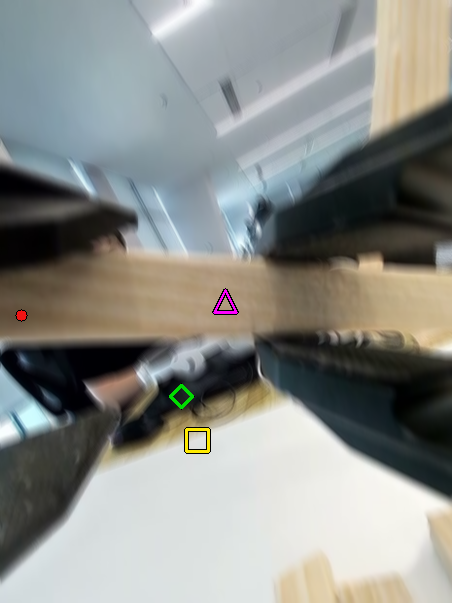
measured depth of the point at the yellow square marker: 42.2 centimeters
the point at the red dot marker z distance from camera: 7.2 centimeters
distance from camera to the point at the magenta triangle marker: 8.3 centimeters
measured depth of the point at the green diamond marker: 57.6 centimeters
